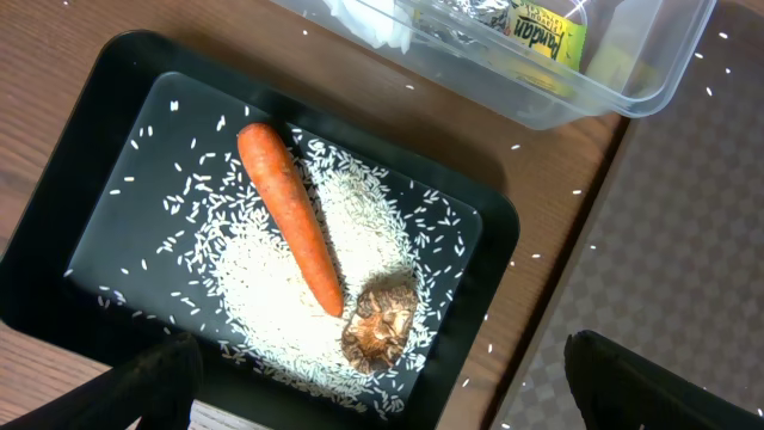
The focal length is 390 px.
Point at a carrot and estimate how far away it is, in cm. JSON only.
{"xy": [271, 172], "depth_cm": 24.0}
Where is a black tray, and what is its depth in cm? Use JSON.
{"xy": [49, 309], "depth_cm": 24.1}
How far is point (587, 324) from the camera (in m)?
0.285
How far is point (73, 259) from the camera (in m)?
0.254
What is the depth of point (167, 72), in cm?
25.7
